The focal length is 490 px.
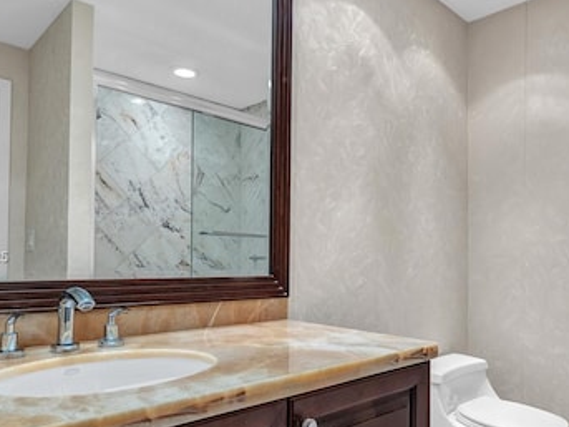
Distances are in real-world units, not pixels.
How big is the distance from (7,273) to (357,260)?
1.19 metres

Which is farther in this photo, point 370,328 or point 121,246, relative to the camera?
point 370,328

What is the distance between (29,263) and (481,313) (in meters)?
2.07

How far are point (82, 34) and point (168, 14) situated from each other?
0.91 ft

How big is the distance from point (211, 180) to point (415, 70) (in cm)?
124

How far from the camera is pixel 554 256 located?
218cm

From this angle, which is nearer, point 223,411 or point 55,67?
point 223,411

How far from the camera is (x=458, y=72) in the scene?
254 centimetres

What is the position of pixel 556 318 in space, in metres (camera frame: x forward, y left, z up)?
(2.15, -1.28, -0.49)

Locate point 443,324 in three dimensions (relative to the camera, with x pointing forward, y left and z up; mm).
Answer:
(2306, -787, -549)

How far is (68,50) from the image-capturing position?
4.32 feet

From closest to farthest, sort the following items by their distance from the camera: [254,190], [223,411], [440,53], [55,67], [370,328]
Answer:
[223,411]
[55,67]
[254,190]
[370,328]
[440,53]

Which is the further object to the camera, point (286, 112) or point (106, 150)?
point (286, 112)

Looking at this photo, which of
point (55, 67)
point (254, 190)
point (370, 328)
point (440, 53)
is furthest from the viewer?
point (440, 53)

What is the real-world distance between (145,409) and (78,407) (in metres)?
0.09

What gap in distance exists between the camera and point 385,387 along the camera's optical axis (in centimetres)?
103

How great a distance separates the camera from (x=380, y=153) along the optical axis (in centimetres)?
206

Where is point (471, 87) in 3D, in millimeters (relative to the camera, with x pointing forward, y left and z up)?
(2579, -998, 660)

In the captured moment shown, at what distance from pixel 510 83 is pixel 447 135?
0.41m

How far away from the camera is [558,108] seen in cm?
223

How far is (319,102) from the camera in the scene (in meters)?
1.85

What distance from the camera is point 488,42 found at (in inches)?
99.8

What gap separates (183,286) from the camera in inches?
56.2
